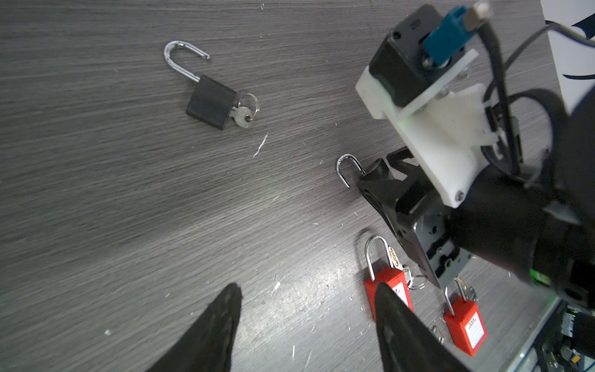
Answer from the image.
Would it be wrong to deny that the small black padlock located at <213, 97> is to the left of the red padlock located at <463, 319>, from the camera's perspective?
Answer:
yes
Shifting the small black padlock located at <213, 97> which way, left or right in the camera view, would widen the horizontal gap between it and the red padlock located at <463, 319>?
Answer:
left
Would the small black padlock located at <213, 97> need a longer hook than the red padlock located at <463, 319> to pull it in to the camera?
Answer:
no
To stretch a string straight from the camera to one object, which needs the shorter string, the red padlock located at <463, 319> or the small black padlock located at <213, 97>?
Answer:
the small black padlock
